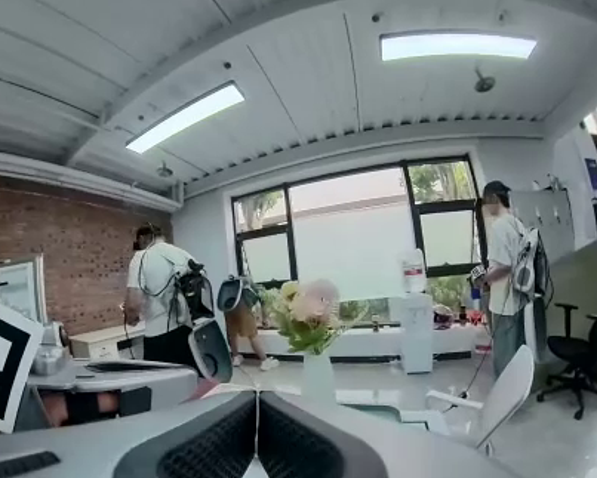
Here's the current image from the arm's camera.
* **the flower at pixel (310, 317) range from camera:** 0.39 m
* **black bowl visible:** No
